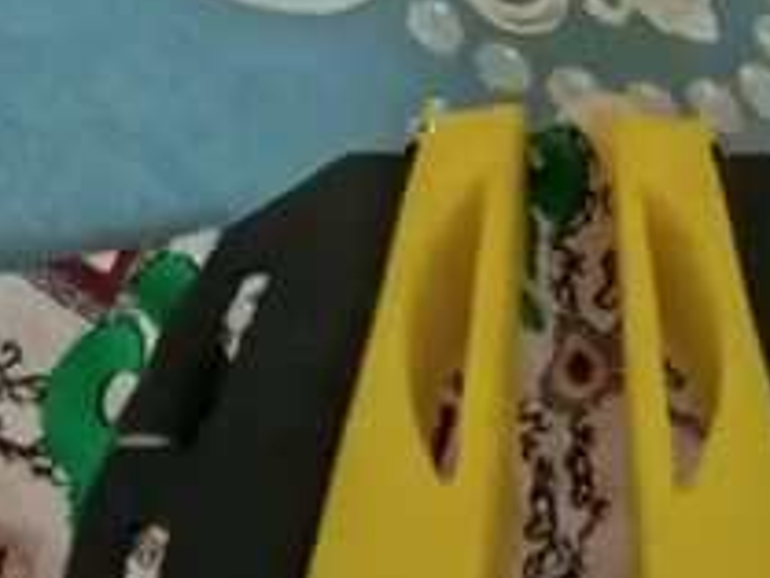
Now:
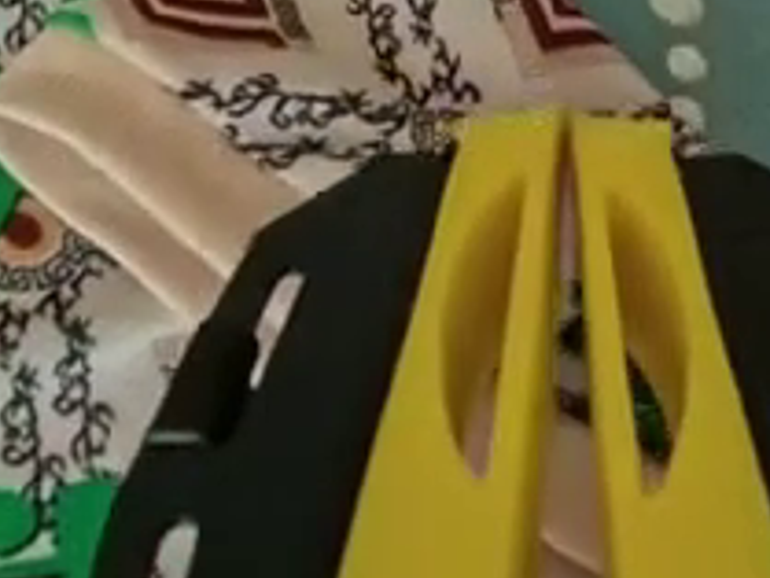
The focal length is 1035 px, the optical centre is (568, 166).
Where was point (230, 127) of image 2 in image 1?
out of view
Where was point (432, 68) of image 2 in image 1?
out of view
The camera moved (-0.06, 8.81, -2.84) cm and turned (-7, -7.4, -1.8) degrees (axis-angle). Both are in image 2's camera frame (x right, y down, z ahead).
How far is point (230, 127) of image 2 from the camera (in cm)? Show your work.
Same point in image 1: out of view, so can't triangulate
Depth ≈ 19.3 cm
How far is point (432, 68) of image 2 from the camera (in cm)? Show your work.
Same point in image 1: out of view, so can't triangulate
Depth ≈ 22.2 cm
